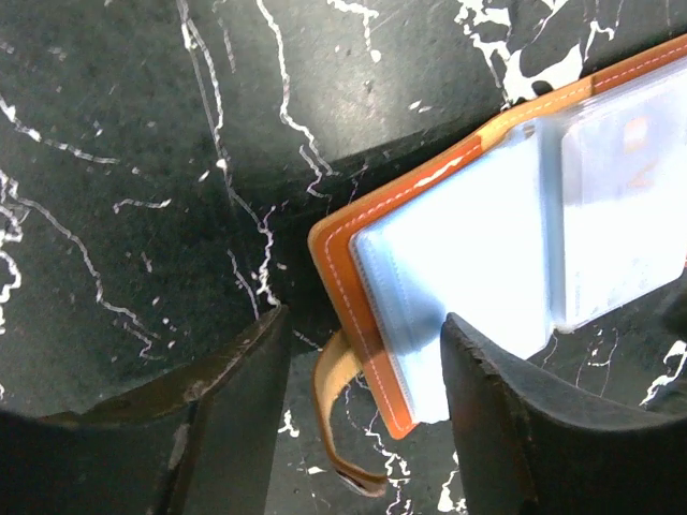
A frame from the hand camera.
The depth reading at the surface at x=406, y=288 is 13.8 centimetres.
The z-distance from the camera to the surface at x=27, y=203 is 11.1 centimetres.
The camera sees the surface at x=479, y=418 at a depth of 9.6 centimetres.
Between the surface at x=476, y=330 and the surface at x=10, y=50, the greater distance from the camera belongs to the surface at x=476, y=330.
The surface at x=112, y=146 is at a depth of 11.0 centimetres.
